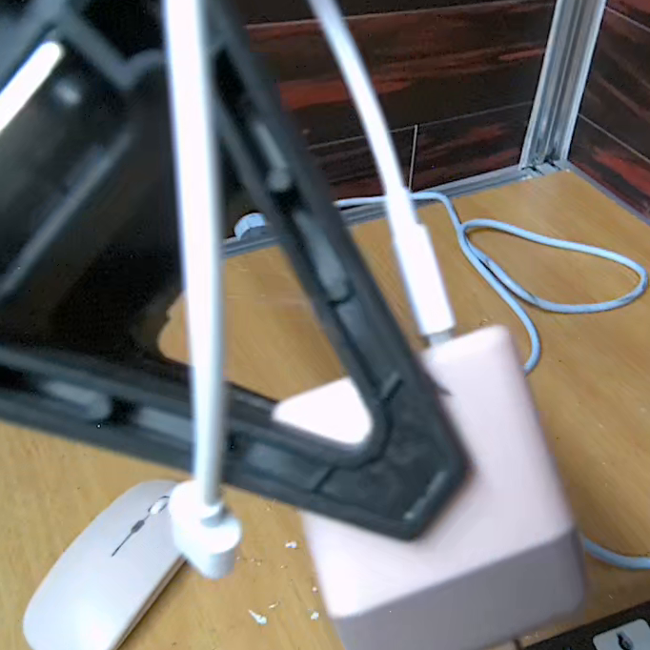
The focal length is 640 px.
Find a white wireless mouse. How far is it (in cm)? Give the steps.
Location: (100, 588)
Endpoints: (72, 543), (151, 604)
Size in pixels = √((151 - 72)² + (604 - 543)²) = 100 px
True size ≈ 5.6 cm
Depth = focal length · true size / size in pixels = 640 · 5.6 / 100 = 35.8 cm
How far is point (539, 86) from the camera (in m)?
0.762
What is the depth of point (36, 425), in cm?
7.9
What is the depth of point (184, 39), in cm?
7.1
